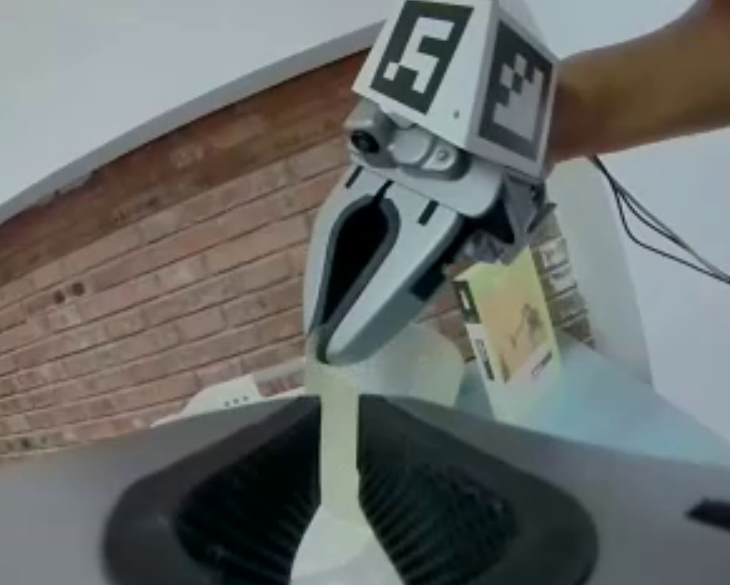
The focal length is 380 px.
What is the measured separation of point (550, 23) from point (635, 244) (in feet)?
1.248

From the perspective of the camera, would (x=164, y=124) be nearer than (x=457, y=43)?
No

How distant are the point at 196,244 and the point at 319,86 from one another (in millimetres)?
412

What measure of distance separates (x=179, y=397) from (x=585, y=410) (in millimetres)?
793

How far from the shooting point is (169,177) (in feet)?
2.310

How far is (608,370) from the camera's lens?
0.563m

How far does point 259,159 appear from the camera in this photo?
697 mm

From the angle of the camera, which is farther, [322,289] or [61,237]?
[61,237]

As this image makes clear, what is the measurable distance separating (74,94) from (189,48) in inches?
10.28

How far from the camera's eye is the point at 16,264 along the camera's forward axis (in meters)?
0.750

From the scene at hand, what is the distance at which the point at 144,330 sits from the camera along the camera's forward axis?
0.778 metres

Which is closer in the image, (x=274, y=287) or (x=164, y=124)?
(x=164, y=124)

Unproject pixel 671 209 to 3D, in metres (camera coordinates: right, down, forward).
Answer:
(0.514, -0.117, 0.533)

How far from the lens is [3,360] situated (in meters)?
0.809

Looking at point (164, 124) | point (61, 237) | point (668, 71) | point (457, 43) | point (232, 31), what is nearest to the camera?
point (457, 43)

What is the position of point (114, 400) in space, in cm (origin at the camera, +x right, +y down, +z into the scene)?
(-59.9, 28.4, 81.9)

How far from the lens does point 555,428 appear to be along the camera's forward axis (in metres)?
0.511

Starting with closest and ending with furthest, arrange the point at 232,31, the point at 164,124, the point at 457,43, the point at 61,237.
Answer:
the point at 457,43
the point at 232,31
the point at 164,124
the point at 61,237

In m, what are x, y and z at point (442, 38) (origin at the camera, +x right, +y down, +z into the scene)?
(0.036, -0.109, 0.140)

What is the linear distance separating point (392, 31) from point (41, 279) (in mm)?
1012

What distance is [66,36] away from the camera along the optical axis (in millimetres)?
512

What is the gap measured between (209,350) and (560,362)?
682 millimetres

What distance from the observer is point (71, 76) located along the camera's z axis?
533 mm
